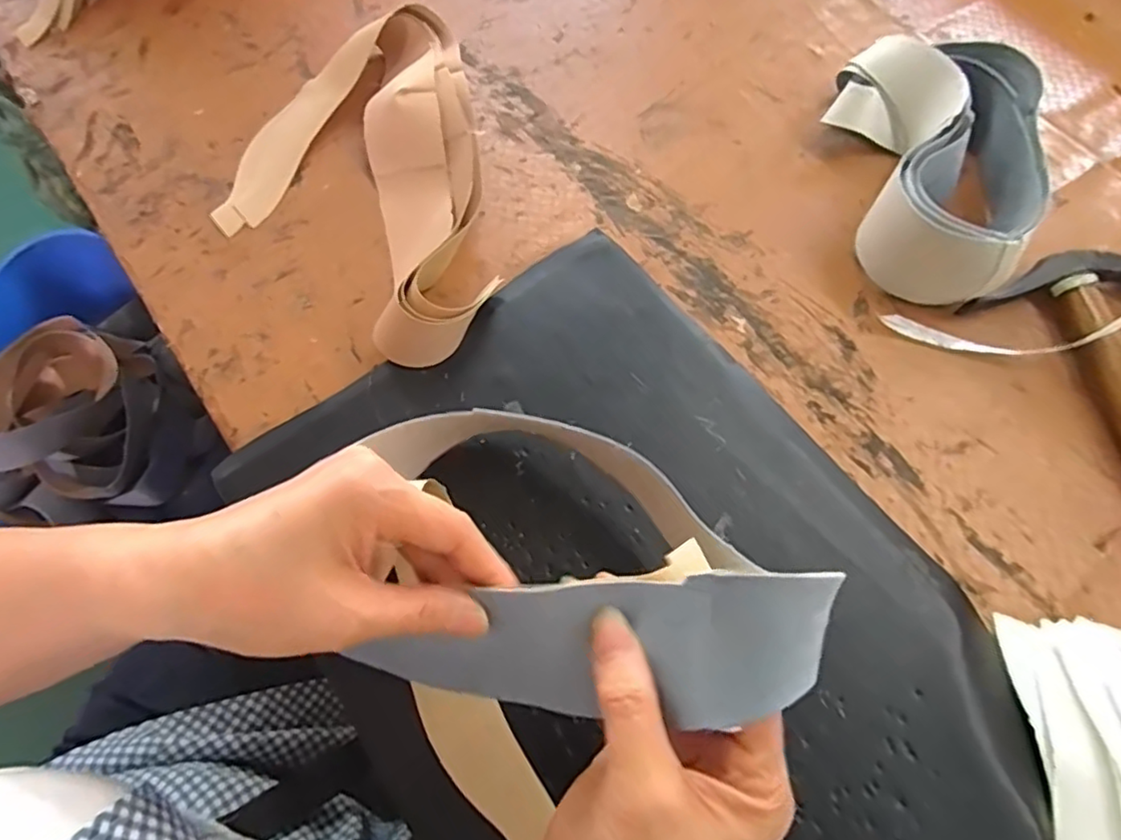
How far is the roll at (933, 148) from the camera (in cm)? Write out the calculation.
Edges: (941, 43), (941, 307)
Physical span ≈ 19.9 cm
Span in the image = 307 - 43 = 264 px
Focal length ≈ 640 px
Distance from the camera = focal length * physical span / span in the image = 640 * 19.9 / 264 = 48.2 cm
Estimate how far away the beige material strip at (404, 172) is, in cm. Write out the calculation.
Edges: (409, 5), (231, 236)
Physical span ≈ 21.9 cm
Span in the image = sqrt((409 - 231)^2 + (236 - 5)^2) = 292 px
Distance from the camera = focal length * physical span / span in the image = 640 * 21.9 / 292 = 48.0 cm
